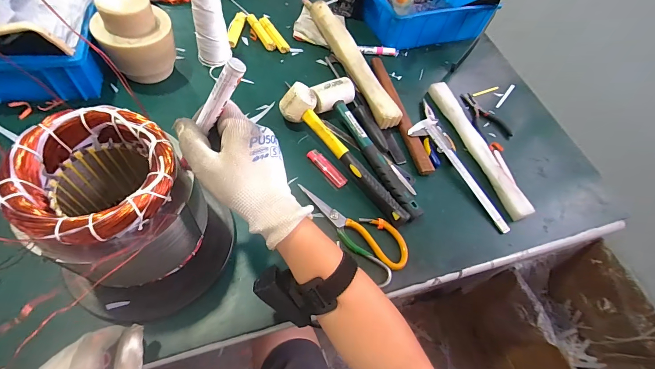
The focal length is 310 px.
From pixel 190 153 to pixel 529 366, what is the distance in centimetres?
100.3

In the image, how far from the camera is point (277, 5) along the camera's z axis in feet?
2.430

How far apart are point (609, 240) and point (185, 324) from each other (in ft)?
3.797

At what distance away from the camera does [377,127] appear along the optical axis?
548 millimetres

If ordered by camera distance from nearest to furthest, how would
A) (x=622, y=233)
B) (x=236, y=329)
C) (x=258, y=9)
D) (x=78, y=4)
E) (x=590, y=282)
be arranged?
(x=236, y=329) → (x=78, y=4) → (x=258, y=9) → (x=622, y=233) → (x=590, y=282)

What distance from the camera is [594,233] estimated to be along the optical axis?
0.511 m

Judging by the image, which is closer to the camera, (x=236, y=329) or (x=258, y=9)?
(x=236, y=329)

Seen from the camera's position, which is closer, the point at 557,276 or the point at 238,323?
the point at 238,323

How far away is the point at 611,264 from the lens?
0.897 m

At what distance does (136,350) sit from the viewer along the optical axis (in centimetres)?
31.8

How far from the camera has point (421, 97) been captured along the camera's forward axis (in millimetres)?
635

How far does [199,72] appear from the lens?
583 millimetres

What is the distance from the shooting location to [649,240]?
2.367ft

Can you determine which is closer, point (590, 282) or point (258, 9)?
point (258, 9)

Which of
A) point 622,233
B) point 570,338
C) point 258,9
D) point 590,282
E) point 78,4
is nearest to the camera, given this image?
point 78,4

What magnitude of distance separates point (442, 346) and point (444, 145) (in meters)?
0.897

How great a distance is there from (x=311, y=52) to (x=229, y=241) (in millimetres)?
434

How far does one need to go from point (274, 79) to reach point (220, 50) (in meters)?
0.112

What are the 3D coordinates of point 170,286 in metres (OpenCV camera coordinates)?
(-0.189, 0.122, 0.377)

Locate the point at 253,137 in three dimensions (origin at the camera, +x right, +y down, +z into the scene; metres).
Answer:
(-0.063, -0.040, 0.270)

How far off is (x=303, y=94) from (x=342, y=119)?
0.082 metres

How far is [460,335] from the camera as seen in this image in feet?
3.438

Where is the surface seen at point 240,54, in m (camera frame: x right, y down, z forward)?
(-0.175, -0.259, 0.627)
